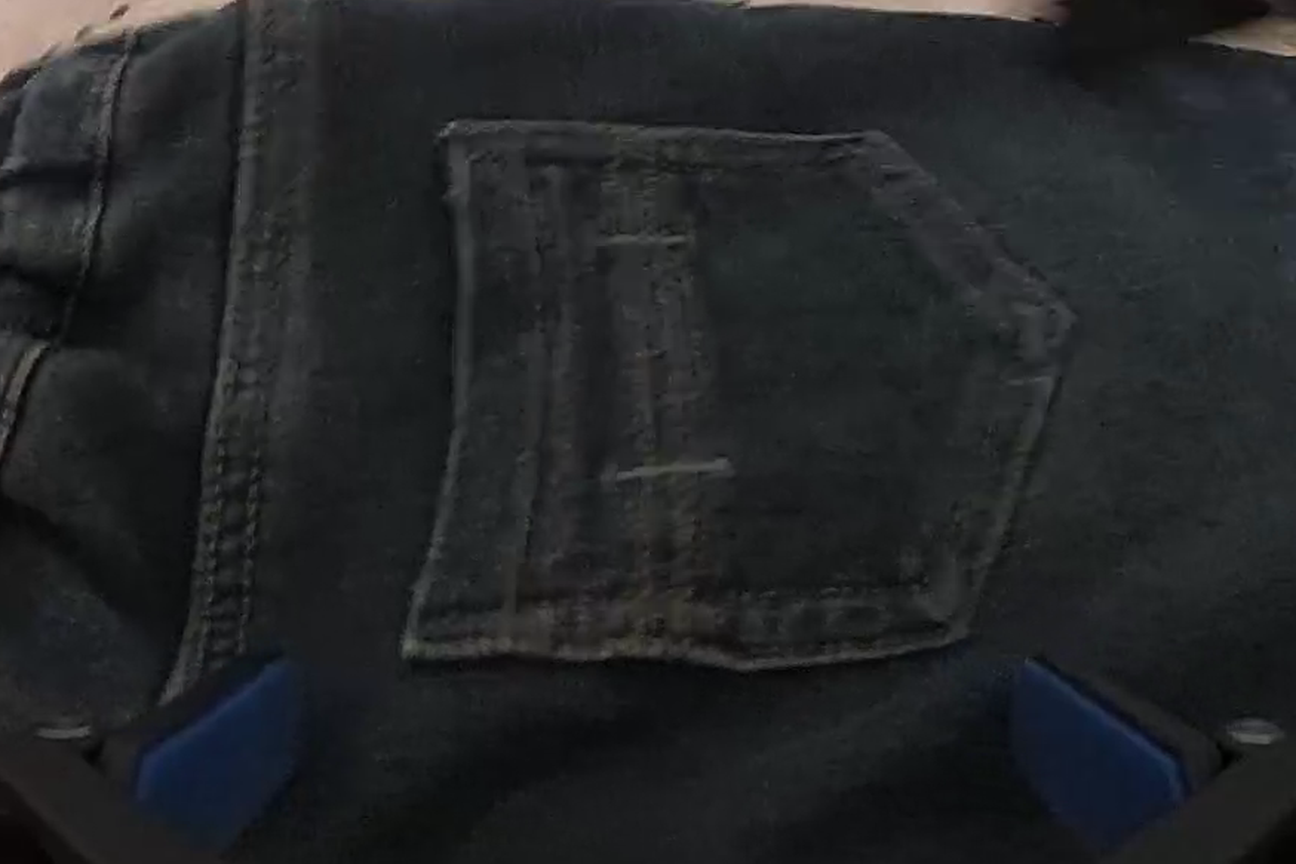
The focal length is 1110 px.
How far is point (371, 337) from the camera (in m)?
0.186
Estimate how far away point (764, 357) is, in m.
0.189
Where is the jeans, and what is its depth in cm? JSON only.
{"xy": [654, 409], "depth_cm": 18.2}
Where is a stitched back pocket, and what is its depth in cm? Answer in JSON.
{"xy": [754, 390], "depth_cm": 18.5}
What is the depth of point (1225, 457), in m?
0.175
